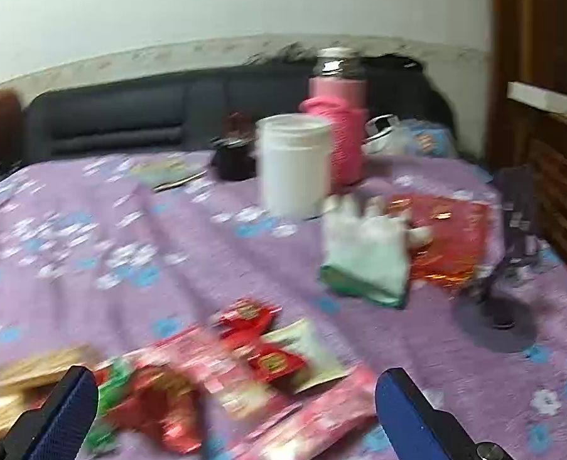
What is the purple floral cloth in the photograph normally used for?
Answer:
It is normally used to cover and protect the surface of a table.
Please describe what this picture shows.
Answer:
The picture shows a table with a patterned covering, on which wrapped snacks, a white cylindrical container, a pink bottle and various other items are placed, with a dark sofa in the background.
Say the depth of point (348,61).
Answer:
about 18.5 inches
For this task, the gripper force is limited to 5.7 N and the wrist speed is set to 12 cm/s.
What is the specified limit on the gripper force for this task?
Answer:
The gripper force is limited to 5.7 N.
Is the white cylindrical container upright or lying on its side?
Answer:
Standing upright
